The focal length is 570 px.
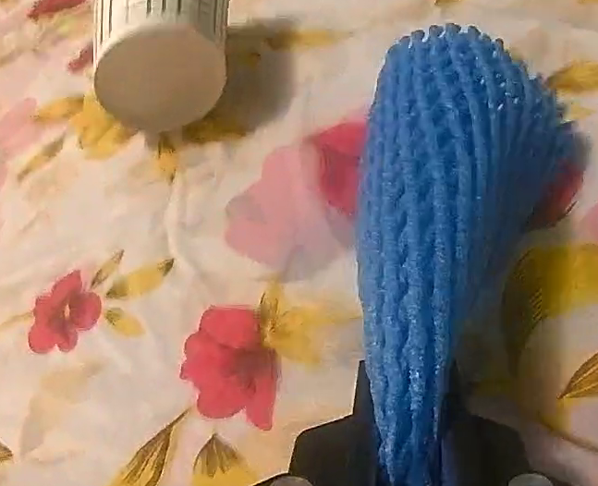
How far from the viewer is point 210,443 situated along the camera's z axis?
0.136 meters

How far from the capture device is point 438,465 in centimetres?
9.2

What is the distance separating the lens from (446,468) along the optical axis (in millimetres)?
84

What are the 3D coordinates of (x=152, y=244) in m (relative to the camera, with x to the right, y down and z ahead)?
(-0.049, 0.000, 0.186)

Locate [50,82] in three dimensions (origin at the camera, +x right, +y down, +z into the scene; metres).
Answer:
(-0.144, -0.088, 0.293)

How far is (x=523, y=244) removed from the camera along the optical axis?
0.492 ft

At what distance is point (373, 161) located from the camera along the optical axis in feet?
0.456

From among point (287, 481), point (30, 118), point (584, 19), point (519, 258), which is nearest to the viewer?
point (287, 481)

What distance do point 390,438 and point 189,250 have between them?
0.338ft

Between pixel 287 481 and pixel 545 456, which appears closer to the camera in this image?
pixel 287 481

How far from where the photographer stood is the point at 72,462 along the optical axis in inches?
5.53

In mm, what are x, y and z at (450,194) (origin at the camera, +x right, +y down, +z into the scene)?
(33, -11, 122)

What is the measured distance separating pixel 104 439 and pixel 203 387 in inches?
1.27

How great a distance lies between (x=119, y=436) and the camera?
0.468ft

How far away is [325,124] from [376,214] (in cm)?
8.5

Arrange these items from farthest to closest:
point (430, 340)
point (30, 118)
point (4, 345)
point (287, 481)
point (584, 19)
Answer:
point (30, 118), point (584, 19), point (4, 345), point (430, 340), point (287, 481)

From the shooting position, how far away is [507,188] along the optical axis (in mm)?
134

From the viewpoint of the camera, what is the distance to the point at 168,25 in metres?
0.190

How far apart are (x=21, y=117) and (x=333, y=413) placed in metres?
0.237

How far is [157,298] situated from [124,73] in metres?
0.087

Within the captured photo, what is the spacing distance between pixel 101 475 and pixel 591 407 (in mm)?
124

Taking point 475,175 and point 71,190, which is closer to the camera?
point 475,175
